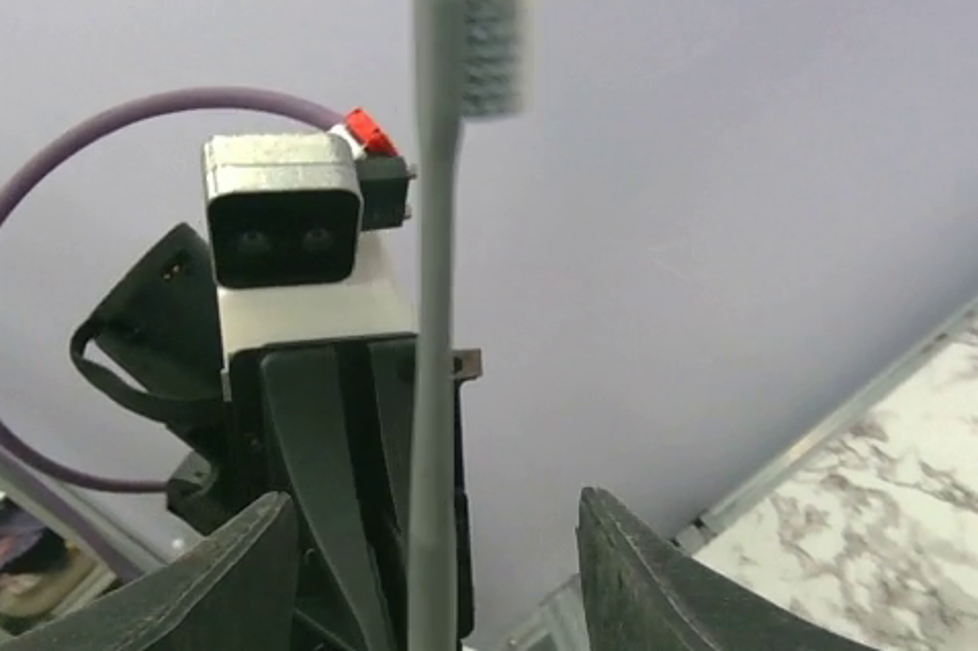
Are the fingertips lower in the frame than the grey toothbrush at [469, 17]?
yes
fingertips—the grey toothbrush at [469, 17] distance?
0.083 m
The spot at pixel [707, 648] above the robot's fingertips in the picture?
no
